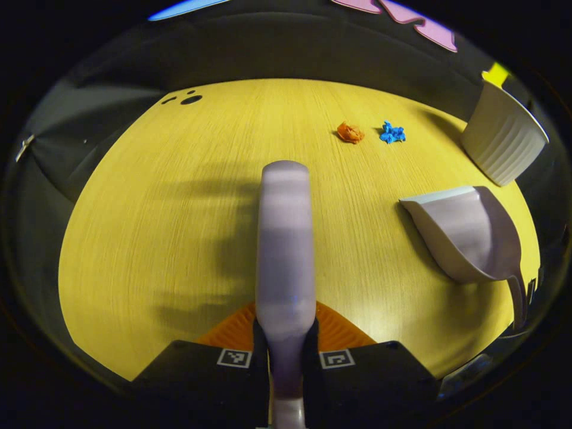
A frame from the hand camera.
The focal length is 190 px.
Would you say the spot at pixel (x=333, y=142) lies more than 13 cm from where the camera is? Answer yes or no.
yes
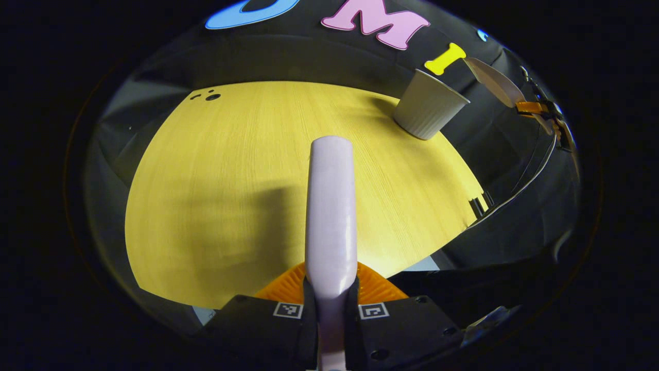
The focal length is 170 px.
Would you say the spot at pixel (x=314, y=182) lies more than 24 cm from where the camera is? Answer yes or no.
no
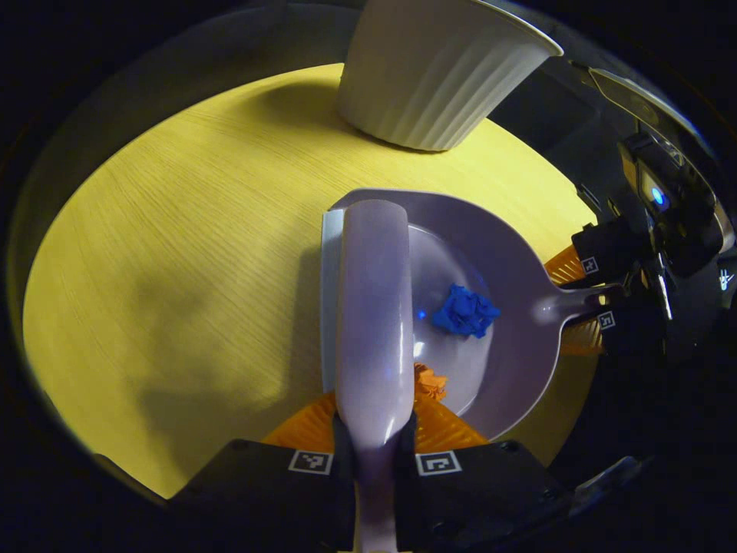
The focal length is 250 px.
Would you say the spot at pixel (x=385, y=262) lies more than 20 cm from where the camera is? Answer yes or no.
no
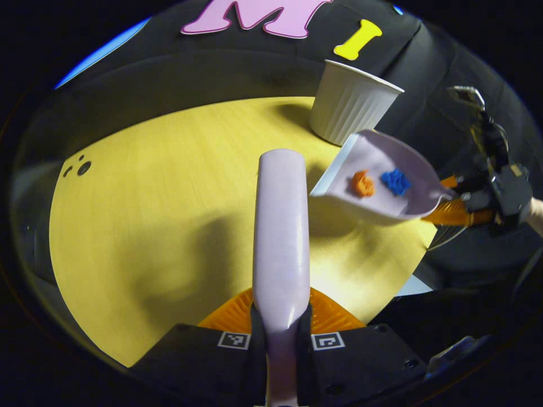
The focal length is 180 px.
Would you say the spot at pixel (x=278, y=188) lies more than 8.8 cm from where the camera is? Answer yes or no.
yes
